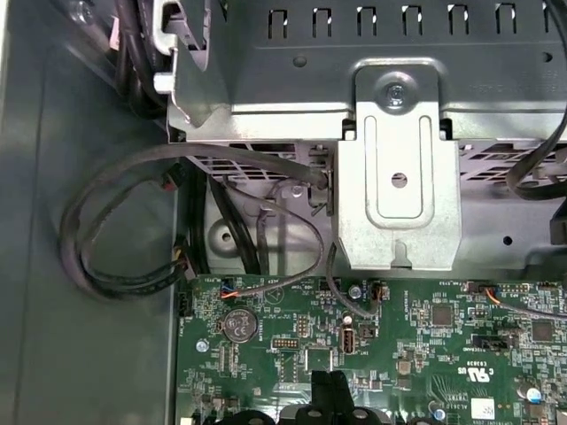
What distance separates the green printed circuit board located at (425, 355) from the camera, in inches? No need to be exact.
roughly 8 in

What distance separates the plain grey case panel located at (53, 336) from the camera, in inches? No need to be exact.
roughly 5 in

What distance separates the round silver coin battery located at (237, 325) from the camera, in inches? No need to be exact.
roughly 8 in

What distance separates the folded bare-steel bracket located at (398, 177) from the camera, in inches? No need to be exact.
roughly 5 in

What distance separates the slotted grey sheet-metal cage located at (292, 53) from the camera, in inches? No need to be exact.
roughly 5 in

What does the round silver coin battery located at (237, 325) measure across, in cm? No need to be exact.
roughly 2 cm

